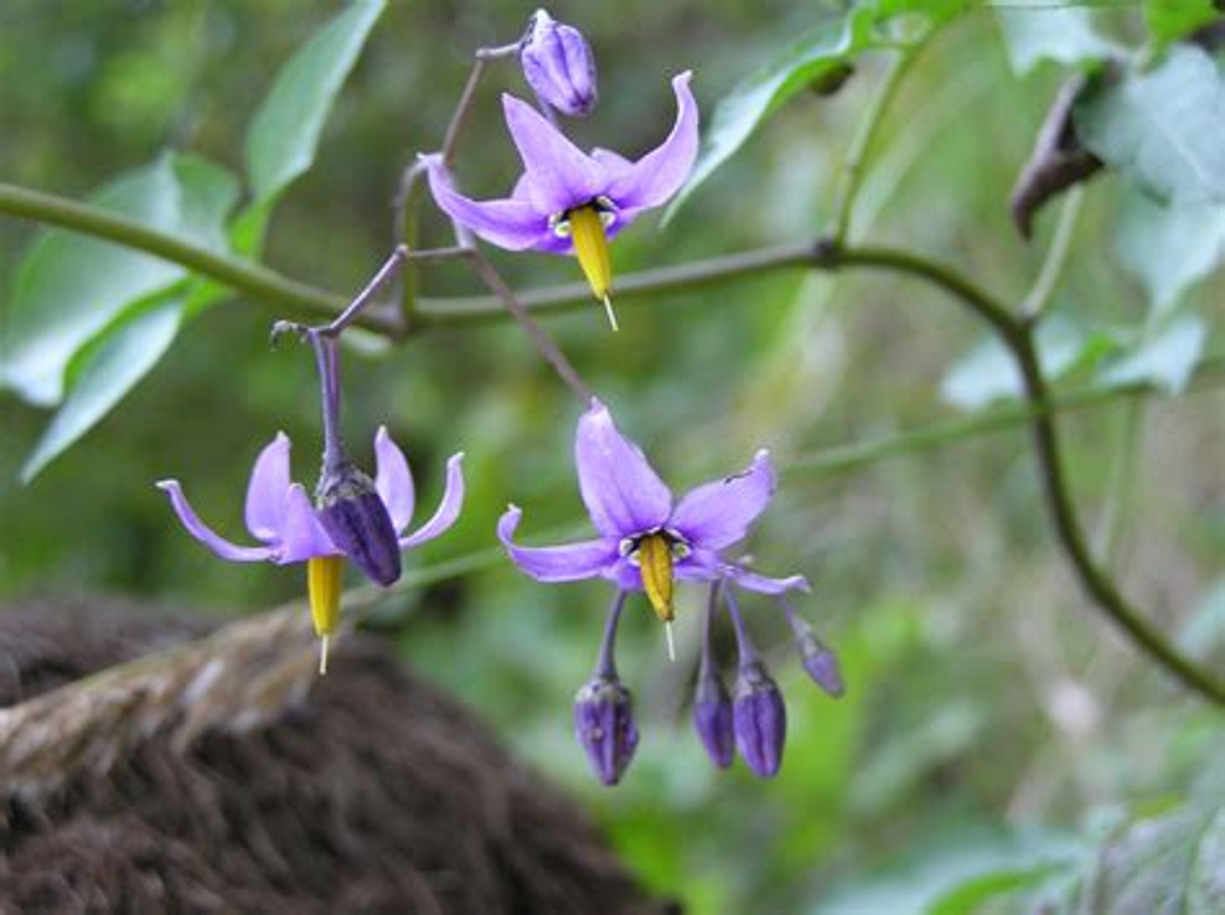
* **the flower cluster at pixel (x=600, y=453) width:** 1.3 inches
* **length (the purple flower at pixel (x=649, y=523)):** 0.7 inches
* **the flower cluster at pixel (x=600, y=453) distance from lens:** 5.5 inches
